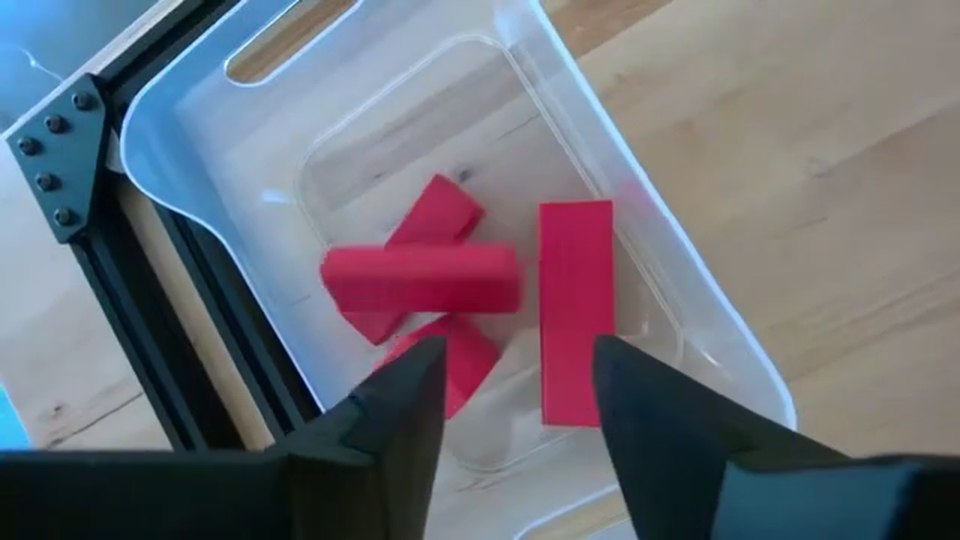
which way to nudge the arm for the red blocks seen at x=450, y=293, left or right left
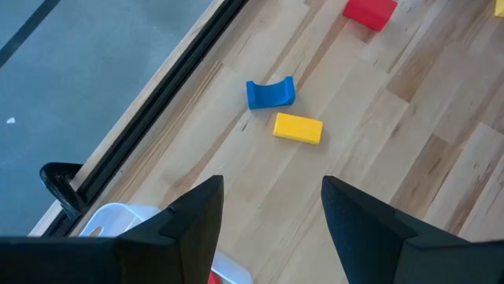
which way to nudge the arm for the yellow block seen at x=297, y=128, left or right right
